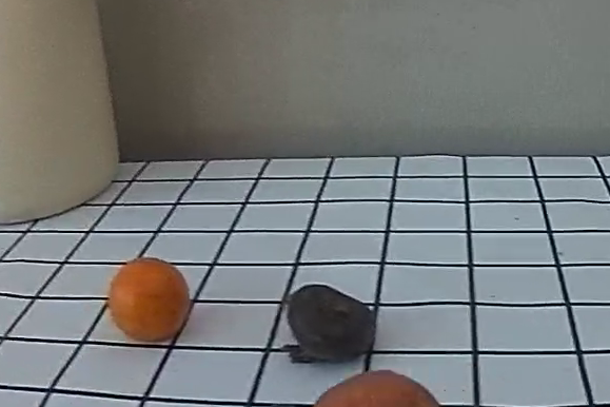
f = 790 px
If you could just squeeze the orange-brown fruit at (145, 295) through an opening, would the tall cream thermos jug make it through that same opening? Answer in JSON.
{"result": "no"}

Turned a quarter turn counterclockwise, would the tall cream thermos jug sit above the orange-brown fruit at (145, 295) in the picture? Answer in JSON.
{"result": "no"}

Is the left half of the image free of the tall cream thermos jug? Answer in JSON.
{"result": "no"}

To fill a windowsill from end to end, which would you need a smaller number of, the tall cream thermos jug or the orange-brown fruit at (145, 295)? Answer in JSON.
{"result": "the tall cream thermos jug"}

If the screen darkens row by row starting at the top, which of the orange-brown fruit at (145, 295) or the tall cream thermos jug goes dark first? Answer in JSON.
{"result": "the tall cream thermos jug"}

